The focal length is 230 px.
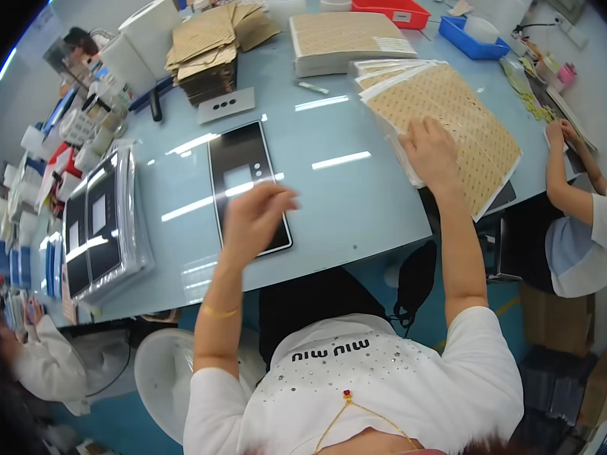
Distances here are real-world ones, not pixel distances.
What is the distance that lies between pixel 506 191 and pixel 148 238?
0.84 meters

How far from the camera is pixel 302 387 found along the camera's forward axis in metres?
0.22

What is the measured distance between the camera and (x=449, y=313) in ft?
1.06

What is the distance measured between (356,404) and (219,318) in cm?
21.4

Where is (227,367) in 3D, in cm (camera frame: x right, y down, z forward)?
(-12.2, 21.6, 30.4)

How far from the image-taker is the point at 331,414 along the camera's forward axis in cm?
17.1

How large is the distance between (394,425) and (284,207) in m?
0.26

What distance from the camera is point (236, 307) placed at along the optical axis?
0.32m

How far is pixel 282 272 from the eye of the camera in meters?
0.38

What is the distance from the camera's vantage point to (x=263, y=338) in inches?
22.16

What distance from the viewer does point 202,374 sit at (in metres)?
0.26

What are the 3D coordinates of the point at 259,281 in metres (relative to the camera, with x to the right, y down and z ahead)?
(-0.074, 0.090, 0.379)

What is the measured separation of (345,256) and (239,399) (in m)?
0.28

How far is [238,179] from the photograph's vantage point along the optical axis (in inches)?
17.23

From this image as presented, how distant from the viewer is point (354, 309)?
23.10 inches

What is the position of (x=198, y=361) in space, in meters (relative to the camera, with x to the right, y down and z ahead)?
(-0.170, 0.208, 0.296)
